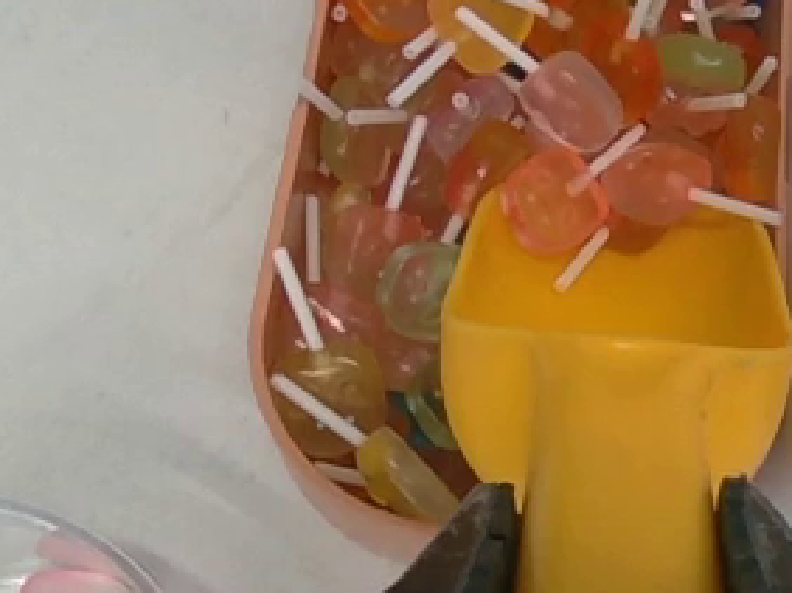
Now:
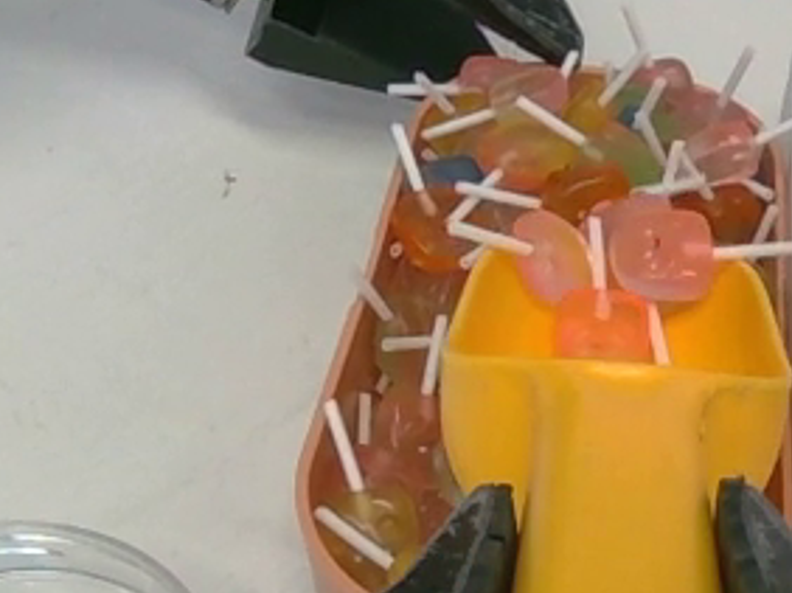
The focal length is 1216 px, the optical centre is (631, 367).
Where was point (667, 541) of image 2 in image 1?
moved
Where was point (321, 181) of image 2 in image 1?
out of view
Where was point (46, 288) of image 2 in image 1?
out of view
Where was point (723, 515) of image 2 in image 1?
on the gripper
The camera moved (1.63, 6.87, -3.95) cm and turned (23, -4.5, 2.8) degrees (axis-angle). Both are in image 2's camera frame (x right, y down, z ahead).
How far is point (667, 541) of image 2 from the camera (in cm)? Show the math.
Same point in image 1: it moved, so can't triangulate
Depth by eye ≈ 12.8 cm
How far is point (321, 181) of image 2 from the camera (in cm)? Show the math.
Same point in image 1: out of view, so can't triangulate
Depth by eye ≈ 37.4 cm
